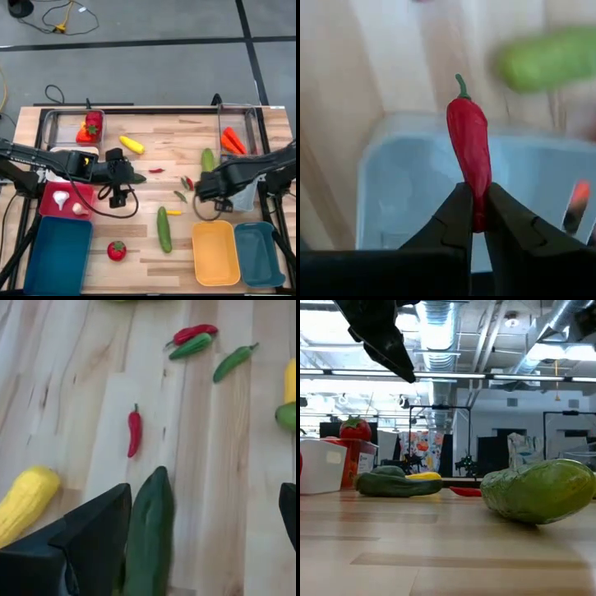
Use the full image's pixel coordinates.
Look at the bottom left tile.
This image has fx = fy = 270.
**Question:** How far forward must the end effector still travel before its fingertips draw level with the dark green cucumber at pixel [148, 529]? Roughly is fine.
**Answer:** About 11 centimeters

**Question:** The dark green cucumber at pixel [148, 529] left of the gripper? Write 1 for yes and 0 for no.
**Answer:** 1

